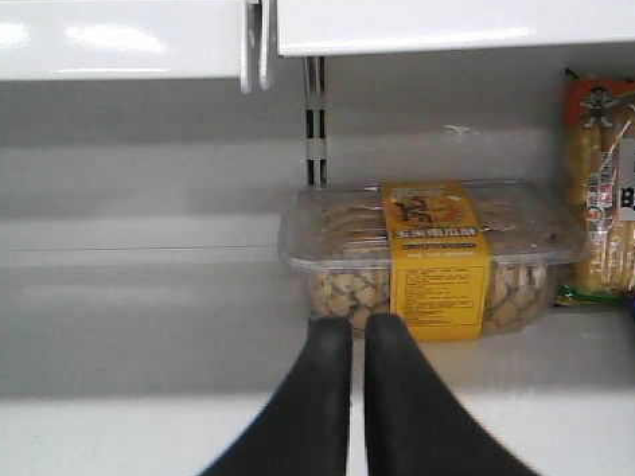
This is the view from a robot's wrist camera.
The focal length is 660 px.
**Which of these is closer to the viewer: the point at (415,147) or the point at (404,295)?**
The point at (404,295)

**Which of these is closer to the viewer: the point at (517,288) or the point at (289,174)?**
The point at (517,288)

**Which of these is closer to the viewer: the point at (205,461) or the point at (631,211)?**
The point at (205,461)

**Can you tell how far the point at (6,383) is from the camera?**
0.537 m

**What is the true 3D distance from the point at (517,288) to the point at (289,174)?**
0.246 m

